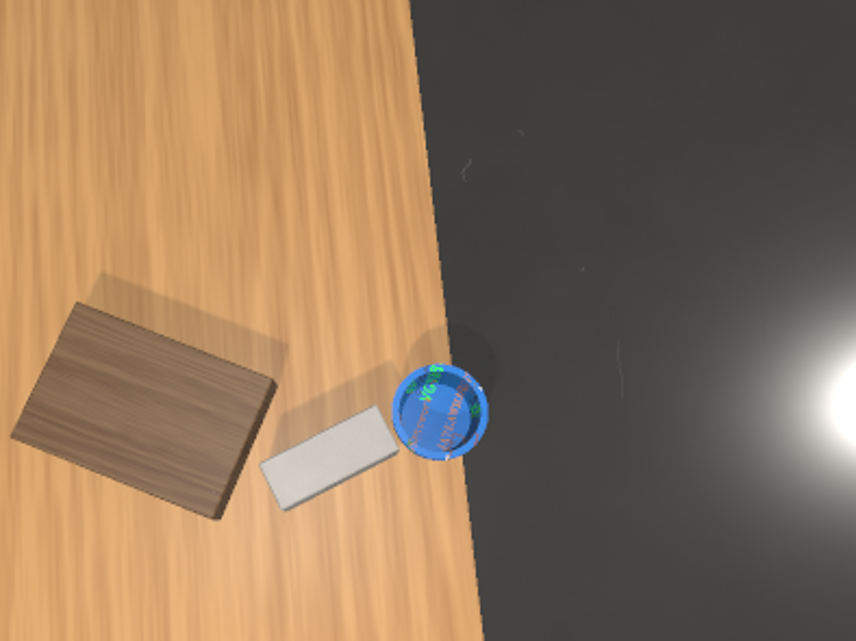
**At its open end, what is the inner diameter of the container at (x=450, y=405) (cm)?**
4.2

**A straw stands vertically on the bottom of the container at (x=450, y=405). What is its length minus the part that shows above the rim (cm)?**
2.3

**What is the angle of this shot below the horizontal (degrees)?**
74

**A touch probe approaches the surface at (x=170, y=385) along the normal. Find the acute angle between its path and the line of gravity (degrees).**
0

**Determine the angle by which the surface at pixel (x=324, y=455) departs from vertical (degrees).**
90

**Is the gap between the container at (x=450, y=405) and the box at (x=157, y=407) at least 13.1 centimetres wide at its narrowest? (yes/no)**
No

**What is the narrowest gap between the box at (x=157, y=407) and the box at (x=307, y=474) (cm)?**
1.1

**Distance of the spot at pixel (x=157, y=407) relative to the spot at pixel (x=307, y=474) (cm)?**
8.5

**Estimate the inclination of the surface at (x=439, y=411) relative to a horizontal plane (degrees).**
0

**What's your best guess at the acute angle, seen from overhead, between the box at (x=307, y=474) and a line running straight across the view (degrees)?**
28

